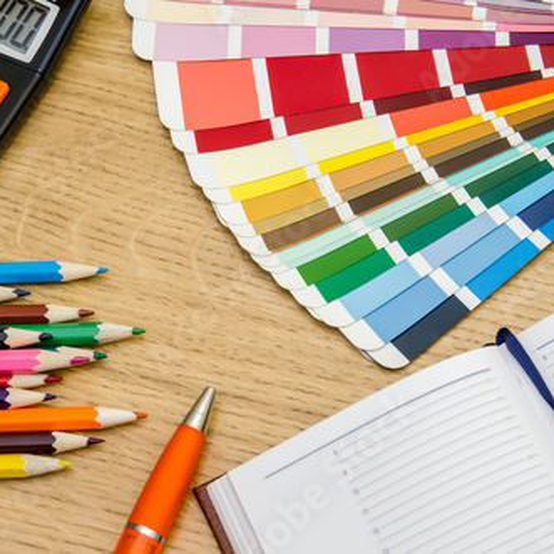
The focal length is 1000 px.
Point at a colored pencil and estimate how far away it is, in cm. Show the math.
Location: (82, 333)
Edges: (17, 327), (143, 332)
Size in pixels = sqrt((143 - 17)**2 + (332 - 327)**2) = 126 px
Real size ~ 4.1 cm
Distance = focal length * real size / size in pixels = 1000 * 4.1 / 126 = 32.5 cm
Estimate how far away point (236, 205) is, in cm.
34.3
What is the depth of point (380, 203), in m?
0.345
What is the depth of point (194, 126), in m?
0.351
